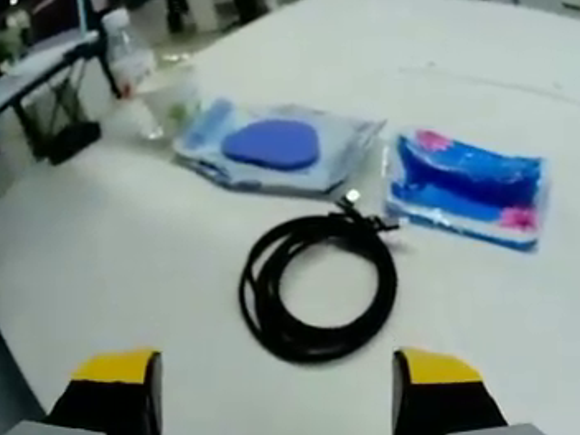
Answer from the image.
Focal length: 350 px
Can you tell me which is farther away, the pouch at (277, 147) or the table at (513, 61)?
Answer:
The table.
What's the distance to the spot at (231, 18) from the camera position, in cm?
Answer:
347.6 cm.
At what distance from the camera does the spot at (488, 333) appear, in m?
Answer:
0.180 m.
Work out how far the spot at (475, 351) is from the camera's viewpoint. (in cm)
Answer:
17.4 cm.
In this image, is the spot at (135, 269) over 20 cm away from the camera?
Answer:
Yep.
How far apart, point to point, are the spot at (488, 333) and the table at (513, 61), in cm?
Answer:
45.7 cm.
